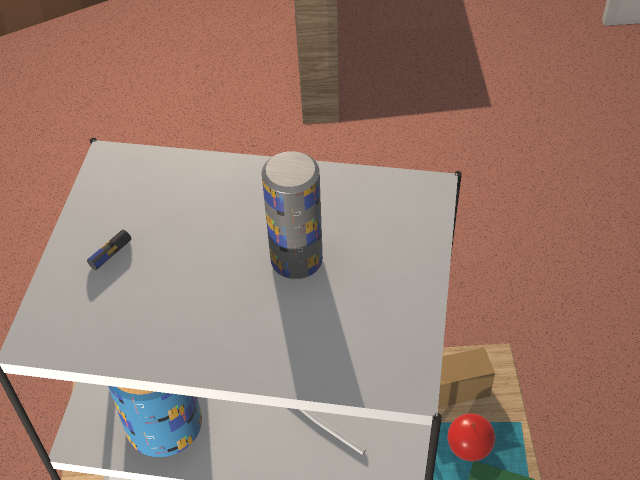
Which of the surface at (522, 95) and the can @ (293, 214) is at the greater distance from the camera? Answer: The surface at (522, 95).
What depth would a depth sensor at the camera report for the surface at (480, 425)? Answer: 146 cm.
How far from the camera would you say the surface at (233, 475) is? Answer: 103 cm.
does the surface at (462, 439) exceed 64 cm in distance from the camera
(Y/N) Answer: Y.
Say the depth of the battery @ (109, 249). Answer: 97 cm.
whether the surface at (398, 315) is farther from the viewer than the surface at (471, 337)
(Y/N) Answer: N.
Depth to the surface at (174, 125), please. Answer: 317 cm.
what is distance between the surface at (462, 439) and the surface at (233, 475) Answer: 52 cm.
